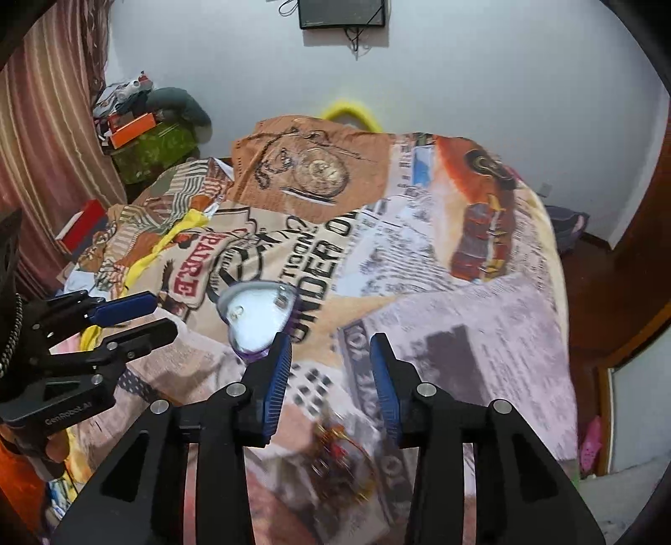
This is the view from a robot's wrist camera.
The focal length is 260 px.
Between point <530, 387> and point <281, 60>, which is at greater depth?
Point <281, 60>.
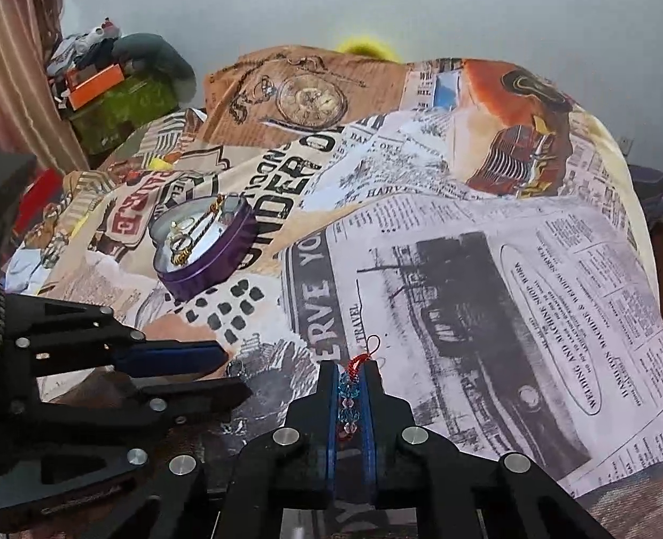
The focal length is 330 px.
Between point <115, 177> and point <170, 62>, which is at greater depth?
Point <170, 62>.
